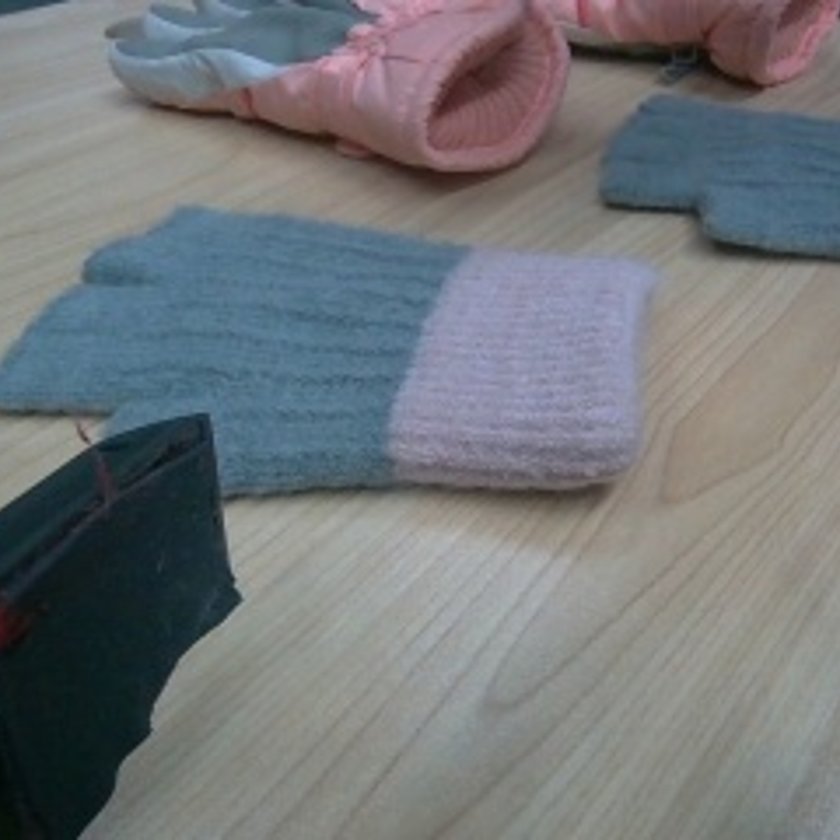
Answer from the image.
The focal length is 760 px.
To fit around the pink fabric at column 516, row 400, the fingers should spread 53 millimeters.
The pink fabric at column 516, row 400 has a depth from the camera of 165 millimeters.
The knit glove at column 386, row 358 has a depth from the camera of 183 millimeters.
